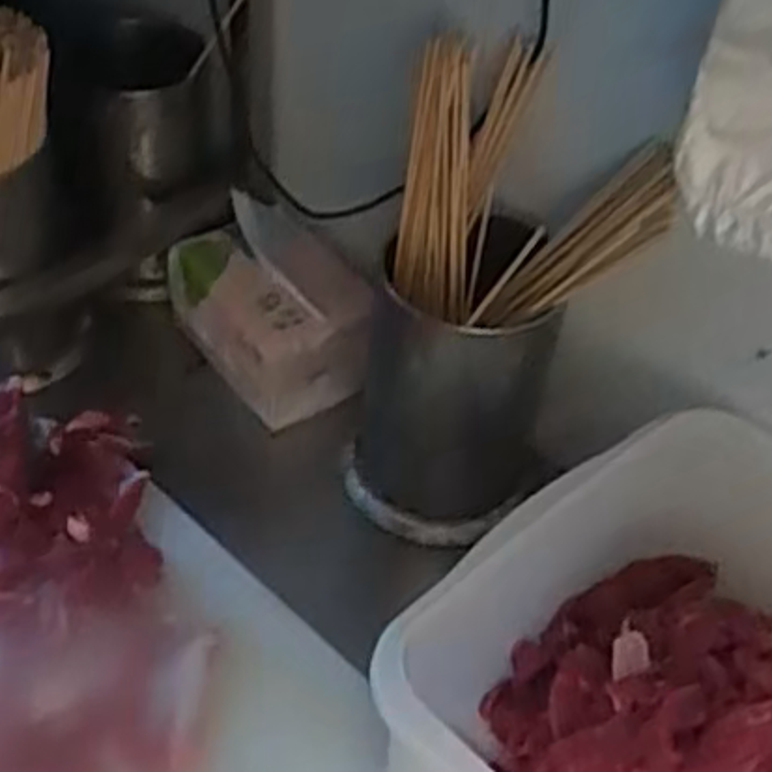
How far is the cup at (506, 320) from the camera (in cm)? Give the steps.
Opposite edges: (522, 36), (423, 545)
Actual size ≈ 27.9 cm
Apparent size = √((522 - 423)² + (545 - 36)²) = 519 px
Focal length ≈ 1140 px
Distance from the camera = focal length × actual size / apparent size = 1140 × 27.9 / 519 = 61.3 cm
